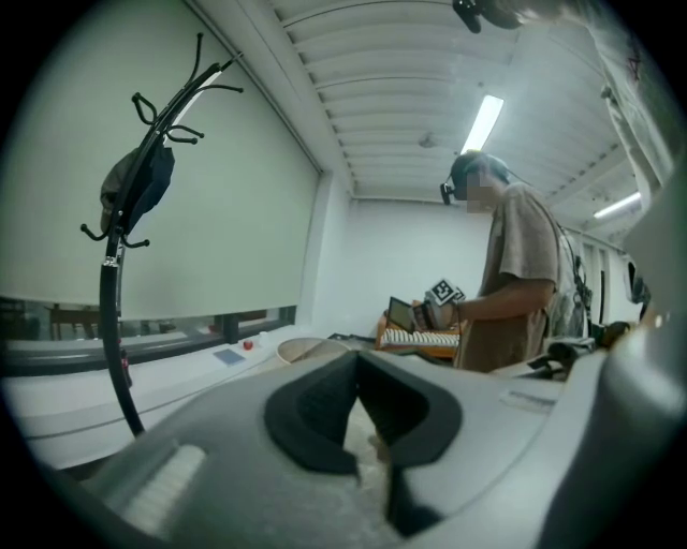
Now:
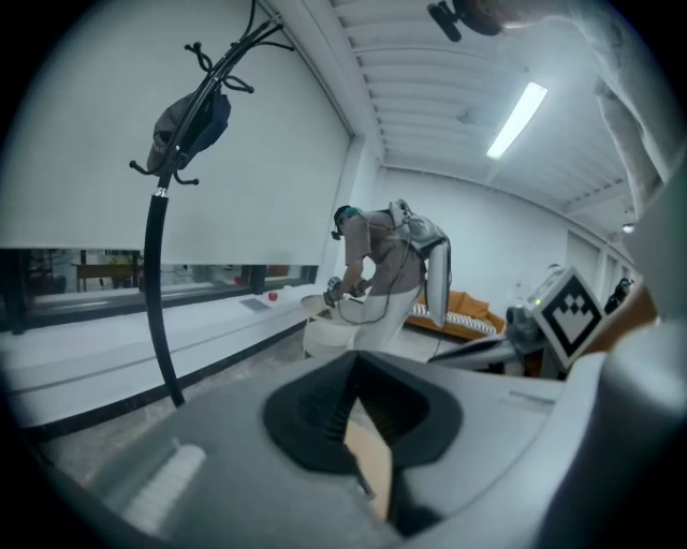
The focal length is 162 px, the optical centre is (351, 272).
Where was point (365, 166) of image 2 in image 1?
[335, 201]
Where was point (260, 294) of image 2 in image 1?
[234, 343]
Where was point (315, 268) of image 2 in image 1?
[293, 308]
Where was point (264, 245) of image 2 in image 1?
[234, 292]
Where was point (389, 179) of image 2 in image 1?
[361, 211]
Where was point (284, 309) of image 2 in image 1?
[260, 358]
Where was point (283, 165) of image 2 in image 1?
[250, 209]
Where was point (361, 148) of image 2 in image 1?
[330, 183]
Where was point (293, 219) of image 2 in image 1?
[264, 262]
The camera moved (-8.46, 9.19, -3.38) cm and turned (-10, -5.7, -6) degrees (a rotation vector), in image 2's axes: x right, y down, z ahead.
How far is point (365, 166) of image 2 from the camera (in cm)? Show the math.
Same point in image 1: (335, 201)
Lens distortion: too large to triangulate
Depth ≈ 217.3 cm
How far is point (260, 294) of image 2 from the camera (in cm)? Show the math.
Same point in image 1: (234, 343)
Lens distortion: too large to triangulate
Depth ≈ 132.1 cm
